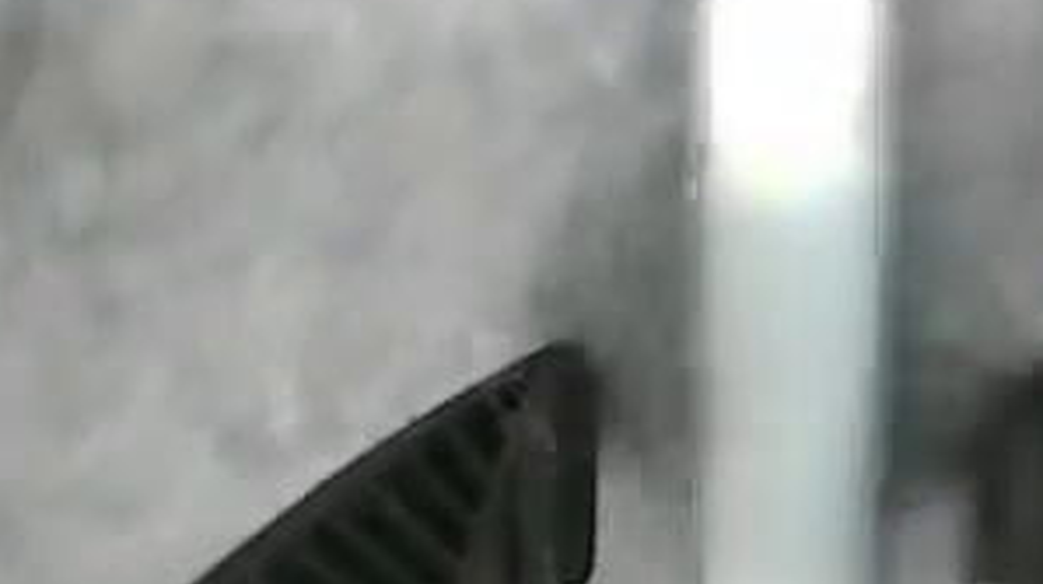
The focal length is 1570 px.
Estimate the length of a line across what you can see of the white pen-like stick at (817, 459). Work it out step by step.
Actual size ≈ 1.4 cm
Opposite edges: (703, 458), (885, 461)
Size in pixels = √((885 - 703)² + (461 - 458)²) = 182 px
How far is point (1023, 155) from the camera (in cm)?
11.5
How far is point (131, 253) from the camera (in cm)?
11.6
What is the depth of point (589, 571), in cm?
12.2
